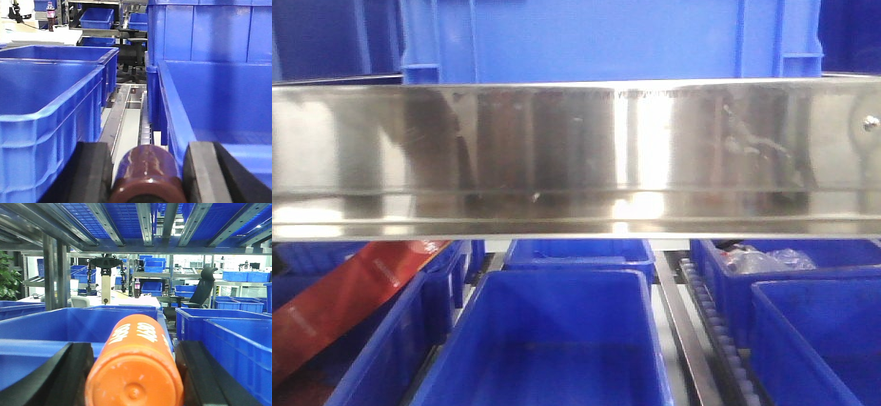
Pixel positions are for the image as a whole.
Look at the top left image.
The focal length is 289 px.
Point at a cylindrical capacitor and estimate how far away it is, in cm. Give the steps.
Pixel: (147, 195)
Edge pixels: (113, 188), (181, 188)
Span in the image = 181 - 113 = 68 px
Actual span ≈ 2.3 cm
Depth = focal length · actual span / span in the image = 289 · 2.3 / 68 = 9.8 cm
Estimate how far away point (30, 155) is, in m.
0.290
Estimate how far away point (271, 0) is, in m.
0.670
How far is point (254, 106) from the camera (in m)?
0.674
